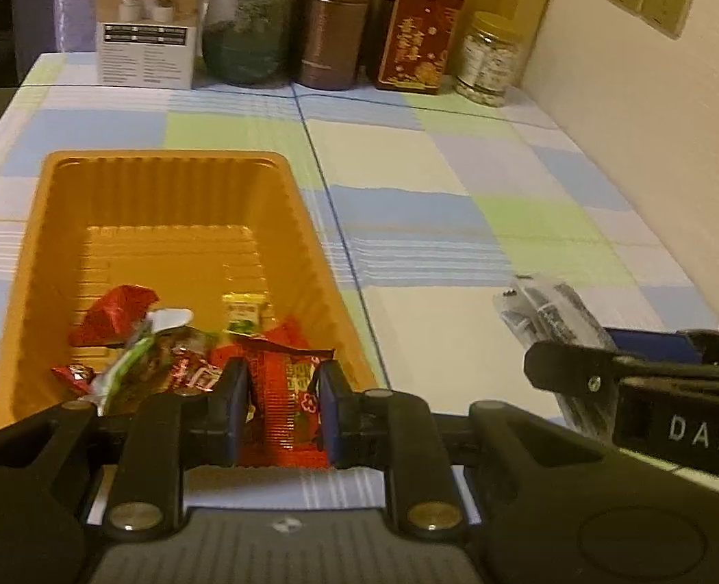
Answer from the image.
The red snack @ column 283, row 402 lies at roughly 0.144 m from the camera.
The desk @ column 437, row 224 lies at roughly 0.528 m from the camera.
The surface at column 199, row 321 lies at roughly 0.370 m from the camera.
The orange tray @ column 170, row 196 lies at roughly 0.415 m from the camera.
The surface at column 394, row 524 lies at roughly 0.064 m from the camera.
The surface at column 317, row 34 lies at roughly 0.645 m from the camera.
